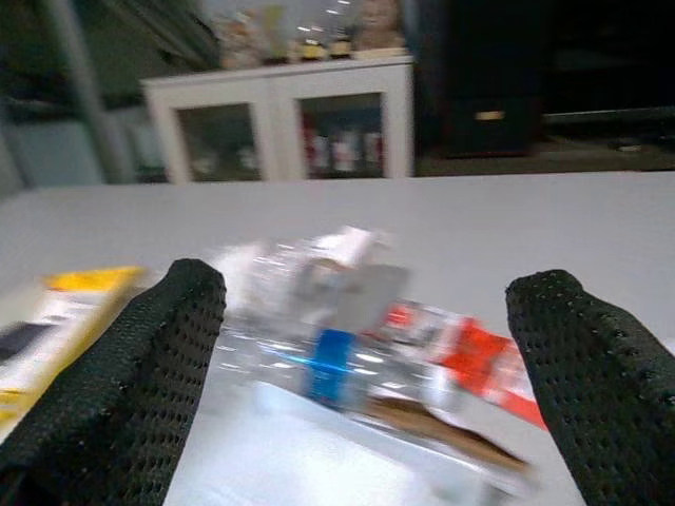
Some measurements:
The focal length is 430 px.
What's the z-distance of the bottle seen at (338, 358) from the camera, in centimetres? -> Somewhere near 26.2 centimetres.
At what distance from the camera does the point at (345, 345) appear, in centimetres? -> I'd say 27.1 centimetres.
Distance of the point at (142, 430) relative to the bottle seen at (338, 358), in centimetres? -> The distance is about 20.5 centimetres.
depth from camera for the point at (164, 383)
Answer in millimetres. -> Estimated at 69 millimetres.
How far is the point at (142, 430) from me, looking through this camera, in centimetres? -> It's about 6.3 centimetres away.
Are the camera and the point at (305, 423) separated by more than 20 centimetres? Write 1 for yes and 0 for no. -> 1
